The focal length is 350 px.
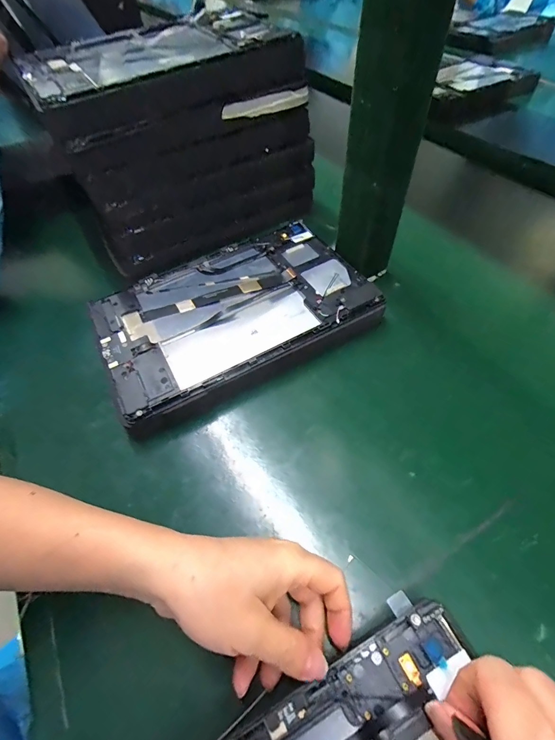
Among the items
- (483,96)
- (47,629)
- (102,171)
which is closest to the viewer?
(47,629)

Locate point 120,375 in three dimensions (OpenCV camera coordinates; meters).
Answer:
(-0.127, 0.004, 0.288)

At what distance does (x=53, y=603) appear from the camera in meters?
0.22

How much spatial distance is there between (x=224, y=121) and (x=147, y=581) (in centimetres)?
38.7

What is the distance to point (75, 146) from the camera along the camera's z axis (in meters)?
0.29

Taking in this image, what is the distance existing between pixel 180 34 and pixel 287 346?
33.5 cm

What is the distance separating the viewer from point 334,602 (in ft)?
0.62

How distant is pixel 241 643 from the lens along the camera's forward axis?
15.6cm

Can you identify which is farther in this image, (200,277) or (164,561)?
(200,277)

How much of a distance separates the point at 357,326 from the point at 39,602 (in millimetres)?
301

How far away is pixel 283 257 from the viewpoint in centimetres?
36.4

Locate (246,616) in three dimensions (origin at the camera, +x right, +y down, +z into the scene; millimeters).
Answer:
(-14, 110, 159)

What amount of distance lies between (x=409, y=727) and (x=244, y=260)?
0.36 m

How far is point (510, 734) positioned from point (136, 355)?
0.30 m

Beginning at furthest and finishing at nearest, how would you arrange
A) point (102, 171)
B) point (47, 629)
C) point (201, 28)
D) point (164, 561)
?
1. point (201, 28)
2. point (102, 171)
3. point (47, 629)
4. point (164, 561)

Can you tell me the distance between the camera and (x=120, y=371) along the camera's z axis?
0.953 ft

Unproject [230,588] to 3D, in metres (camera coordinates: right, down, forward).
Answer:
(-0.021, 0.098, 0.160)

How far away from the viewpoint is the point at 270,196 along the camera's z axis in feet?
1.39

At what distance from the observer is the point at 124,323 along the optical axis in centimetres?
32.0

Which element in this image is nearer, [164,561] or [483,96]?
[164,561]

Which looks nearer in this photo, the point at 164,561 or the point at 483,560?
the point at 164,561

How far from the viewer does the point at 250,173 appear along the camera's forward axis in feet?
1.30
